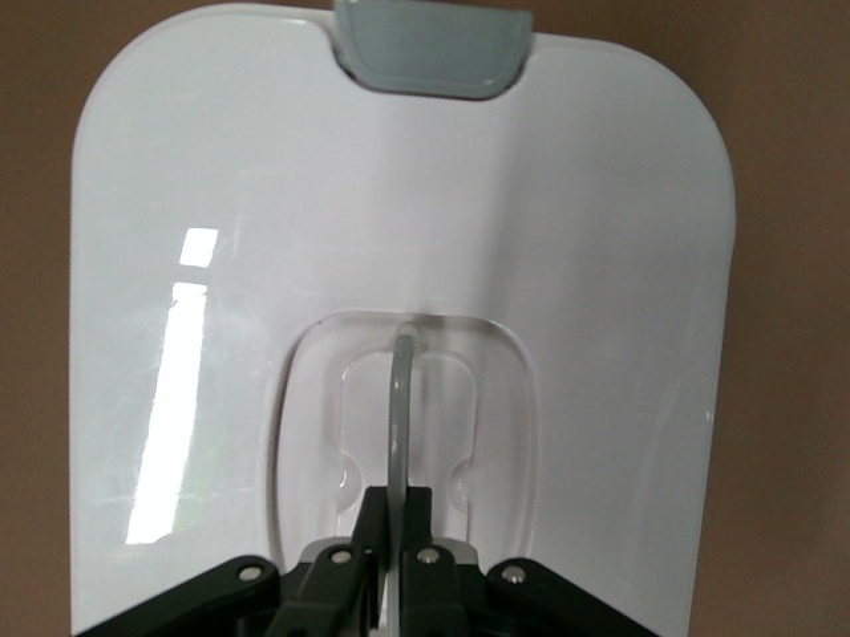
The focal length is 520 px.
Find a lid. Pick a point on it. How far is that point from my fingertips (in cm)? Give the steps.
Where the fingertips would meet: pixel (396, 518), depth: about 16.4 cm
Lid: pixel (399, 199), depth: about 23.0 cm
Forward = object depth - fingertip depth = 23.0 - 16.4 = 6.6 cm
Right of the fingertips: about -0.3 cm
Down from the fingertips: about -11.8 cm
Straight-line distance = sqrt(forward^2 + right^2 + down^2) = sqrt(6.6^2 + (-0.3)^2 + (-11.8)^2) = 13.5 cm
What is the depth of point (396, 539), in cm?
14.8
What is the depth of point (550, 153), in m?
0.235
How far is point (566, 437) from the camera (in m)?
0.249
